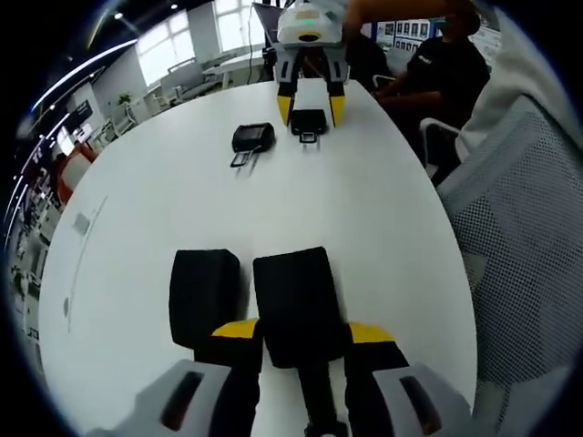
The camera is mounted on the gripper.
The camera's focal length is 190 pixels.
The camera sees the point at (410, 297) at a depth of 5.0 inches.
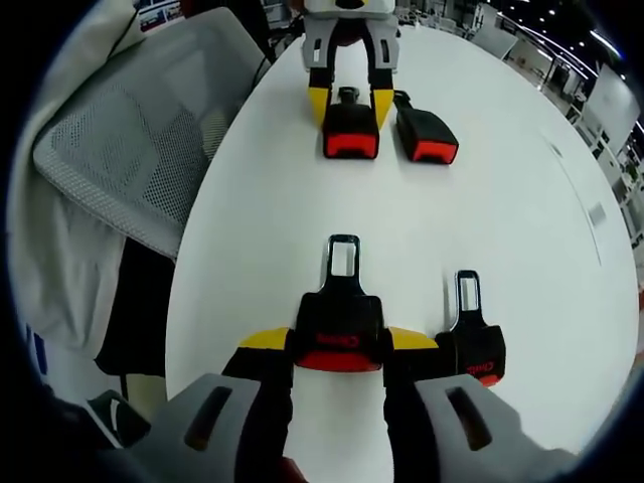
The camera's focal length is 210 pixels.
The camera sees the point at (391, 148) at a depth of 8.0 inches.
